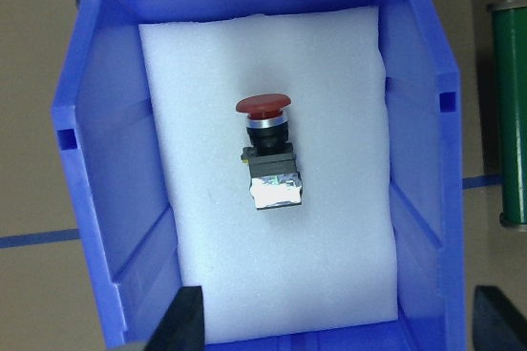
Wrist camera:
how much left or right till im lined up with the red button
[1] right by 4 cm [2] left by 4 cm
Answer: [2] left by 4 cm
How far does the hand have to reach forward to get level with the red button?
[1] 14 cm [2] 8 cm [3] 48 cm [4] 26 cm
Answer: [1] 14 cm
